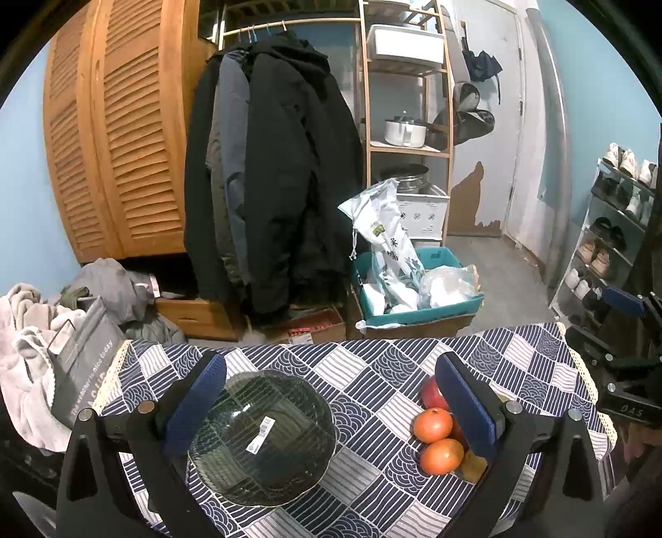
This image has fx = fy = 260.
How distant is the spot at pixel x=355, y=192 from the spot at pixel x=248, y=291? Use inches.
Approx. 16.4 inches.

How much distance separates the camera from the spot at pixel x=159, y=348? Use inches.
Approx. 18.4 inches.

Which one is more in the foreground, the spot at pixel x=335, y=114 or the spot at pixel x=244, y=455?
The spot at pixel x=244, y=455.

